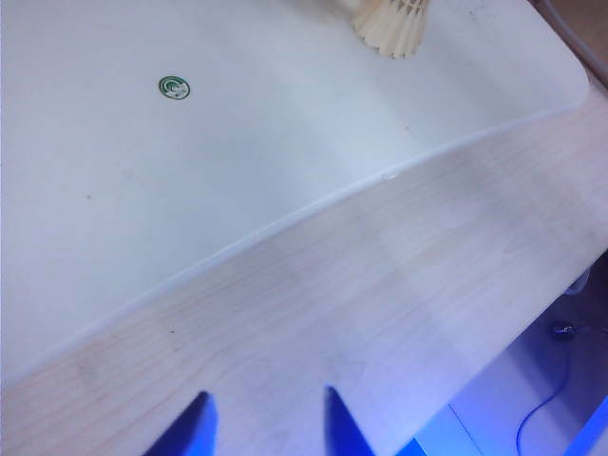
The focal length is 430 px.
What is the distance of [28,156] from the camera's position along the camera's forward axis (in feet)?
0.708

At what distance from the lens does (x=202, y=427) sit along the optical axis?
3.43 inches

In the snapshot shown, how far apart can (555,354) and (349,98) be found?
4.268ft

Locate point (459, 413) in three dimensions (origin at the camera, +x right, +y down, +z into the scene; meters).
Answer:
(0.377, 0.473, 1.111)

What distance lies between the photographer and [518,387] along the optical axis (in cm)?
120.8

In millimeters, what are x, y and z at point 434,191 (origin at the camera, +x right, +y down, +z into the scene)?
(110, -34, 388)

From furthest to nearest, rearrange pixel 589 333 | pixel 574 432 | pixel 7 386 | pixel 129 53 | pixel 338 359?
pixel 589 333 → pixel 574 432 → pixel 338 359 → pixel 129 53 → pixel 7 386

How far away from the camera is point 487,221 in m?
0.395

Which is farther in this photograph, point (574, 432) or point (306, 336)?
point (574, 432)

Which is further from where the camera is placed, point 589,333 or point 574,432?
point 589,333

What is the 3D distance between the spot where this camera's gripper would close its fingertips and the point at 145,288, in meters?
0.135

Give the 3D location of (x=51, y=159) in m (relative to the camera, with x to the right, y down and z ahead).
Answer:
(-0.131, -0.035, 0.219)

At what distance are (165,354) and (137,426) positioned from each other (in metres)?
0.039

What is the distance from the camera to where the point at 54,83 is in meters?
0.237

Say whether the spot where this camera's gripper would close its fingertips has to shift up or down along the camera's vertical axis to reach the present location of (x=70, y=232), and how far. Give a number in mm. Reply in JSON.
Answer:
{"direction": "up", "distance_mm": 36}

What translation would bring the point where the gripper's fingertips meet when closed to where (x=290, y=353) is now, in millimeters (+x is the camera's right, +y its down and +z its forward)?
(-5, 44, 187)

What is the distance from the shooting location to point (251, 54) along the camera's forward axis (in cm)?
29.5

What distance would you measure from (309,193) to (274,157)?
3.1 cm

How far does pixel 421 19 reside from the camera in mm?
338

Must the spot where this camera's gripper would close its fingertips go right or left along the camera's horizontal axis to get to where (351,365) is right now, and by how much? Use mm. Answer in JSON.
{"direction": "right", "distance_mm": 36}

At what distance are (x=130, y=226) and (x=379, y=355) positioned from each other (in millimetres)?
186

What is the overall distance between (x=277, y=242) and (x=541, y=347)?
125.9cm

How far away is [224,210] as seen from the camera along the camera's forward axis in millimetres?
241

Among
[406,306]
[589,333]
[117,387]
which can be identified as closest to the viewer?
[117,387]

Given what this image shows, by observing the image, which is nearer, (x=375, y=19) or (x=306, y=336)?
(x=306, y=336)

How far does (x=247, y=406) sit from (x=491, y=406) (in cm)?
109.5

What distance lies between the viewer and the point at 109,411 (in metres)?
0.235
